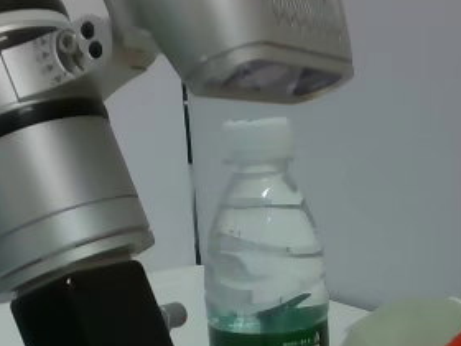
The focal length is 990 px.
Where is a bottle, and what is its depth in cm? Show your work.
Pixel: (264, 266)
Edge pixels: (208, 308), (328, 299)
Span in pixels = √((328 − 208)² + (308 − 299)²) = 120 px
Actual span ≈ 5.7 cm
Depth = focal length × actual span / span in pixels = 990 × 5.7 / 120 = 47.0 cm
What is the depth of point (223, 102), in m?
0.923
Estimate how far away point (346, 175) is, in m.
0.798
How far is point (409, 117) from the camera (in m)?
0.725
